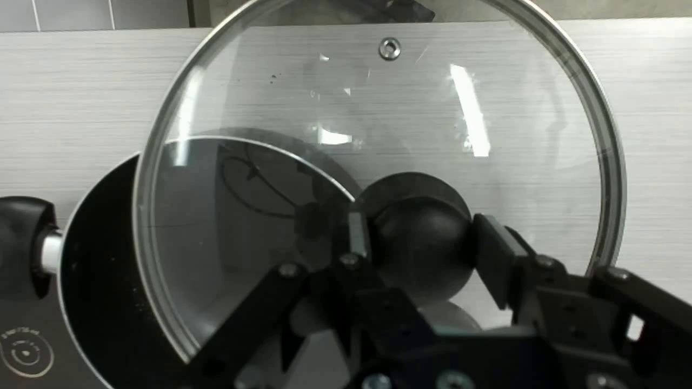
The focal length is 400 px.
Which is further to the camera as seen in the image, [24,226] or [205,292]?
[24,226]

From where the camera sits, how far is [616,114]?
35.0 centimetres

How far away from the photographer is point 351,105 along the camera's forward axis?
7.98 inches

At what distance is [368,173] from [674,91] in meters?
0.31

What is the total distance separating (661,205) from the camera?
0.37 metres

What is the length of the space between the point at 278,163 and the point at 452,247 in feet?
0.31

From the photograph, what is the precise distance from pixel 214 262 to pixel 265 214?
0.119 feet

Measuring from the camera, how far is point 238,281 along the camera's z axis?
206mm

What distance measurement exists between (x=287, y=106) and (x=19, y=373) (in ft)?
1.52

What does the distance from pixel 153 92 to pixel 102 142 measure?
70 millimetres

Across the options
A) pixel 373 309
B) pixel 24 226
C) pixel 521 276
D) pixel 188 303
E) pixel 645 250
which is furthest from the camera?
pixel 645 250

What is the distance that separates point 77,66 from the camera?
1.152 ft

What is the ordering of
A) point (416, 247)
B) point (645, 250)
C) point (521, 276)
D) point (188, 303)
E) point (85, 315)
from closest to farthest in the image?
point (521, 276), point (416, 247), point (188, 303), point (85, 315), point (645, 250)

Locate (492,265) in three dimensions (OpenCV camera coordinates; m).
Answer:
(0.054, 0.026, 0.148)

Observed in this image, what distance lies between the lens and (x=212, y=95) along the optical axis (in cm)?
19.0

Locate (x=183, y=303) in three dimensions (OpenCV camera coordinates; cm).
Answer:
(-8.5, 5.5, 20.4)

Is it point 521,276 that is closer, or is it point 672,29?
point 521,276

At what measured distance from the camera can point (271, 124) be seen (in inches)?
7.76

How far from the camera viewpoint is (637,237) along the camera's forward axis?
380 millimetres

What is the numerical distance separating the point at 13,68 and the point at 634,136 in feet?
1.82

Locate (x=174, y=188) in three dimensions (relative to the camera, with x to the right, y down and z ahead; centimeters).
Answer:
(-8.5, -0.4, 19.5)

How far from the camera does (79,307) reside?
0.29m
